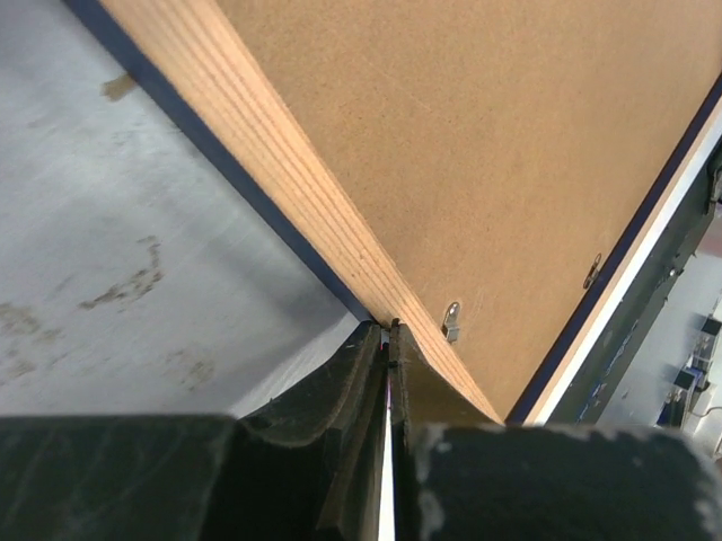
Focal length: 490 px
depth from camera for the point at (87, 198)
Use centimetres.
About 10 centimetres from the camera.
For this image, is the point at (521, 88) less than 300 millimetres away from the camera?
Yes
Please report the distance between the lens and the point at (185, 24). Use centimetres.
Maybe 9 centimetres.
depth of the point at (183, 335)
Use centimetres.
Around 12 centimetres.
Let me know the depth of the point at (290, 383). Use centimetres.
15 centimetres, roughly.
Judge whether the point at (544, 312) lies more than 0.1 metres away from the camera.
Yes
